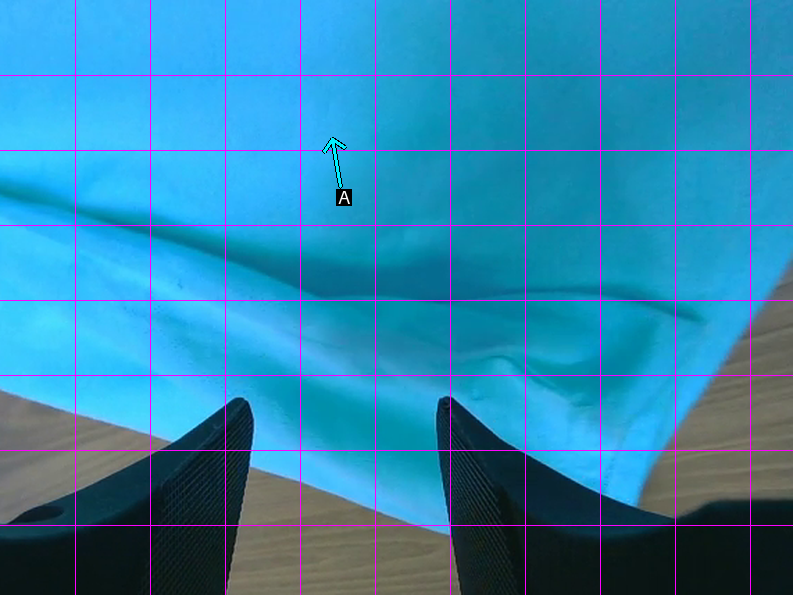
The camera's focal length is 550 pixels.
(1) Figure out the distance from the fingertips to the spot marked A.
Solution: 8.0 cm.
